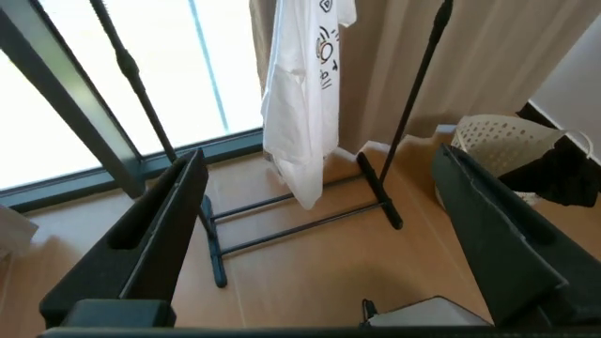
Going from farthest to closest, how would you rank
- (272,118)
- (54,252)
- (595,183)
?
(54,252)
(595,183)
(272,118)

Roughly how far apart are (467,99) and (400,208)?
59.1 centimetres

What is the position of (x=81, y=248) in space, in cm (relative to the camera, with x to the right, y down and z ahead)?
(-84.2, 32.3, 121.3)

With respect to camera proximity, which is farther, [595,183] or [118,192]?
[118,192]

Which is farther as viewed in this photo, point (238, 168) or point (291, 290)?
point (238, 168)

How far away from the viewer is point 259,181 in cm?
139.2

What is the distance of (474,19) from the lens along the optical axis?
1018mm

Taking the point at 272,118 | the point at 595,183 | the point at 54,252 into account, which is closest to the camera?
the point at 272,118

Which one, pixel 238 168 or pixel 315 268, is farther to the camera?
pixel 238 168

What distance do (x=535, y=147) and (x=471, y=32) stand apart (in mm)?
523

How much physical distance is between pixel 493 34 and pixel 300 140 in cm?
97.0

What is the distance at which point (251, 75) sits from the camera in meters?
1.276

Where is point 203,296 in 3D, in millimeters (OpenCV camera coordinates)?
(-329, 466, 1108)

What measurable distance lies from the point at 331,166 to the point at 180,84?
2.377 ft

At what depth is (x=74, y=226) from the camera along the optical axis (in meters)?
1.270

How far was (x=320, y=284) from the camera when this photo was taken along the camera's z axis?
44.59 inches

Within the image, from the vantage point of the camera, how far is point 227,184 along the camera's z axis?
4.549 ft

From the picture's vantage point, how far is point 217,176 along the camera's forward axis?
1409 millimetres

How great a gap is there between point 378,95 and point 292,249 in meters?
0.690

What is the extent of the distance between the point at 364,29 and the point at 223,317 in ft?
3.482

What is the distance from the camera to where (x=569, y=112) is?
1.385m

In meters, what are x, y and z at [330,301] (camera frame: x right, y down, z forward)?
(0.126, 0.482, 1.095)

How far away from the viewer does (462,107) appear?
1.424 meters
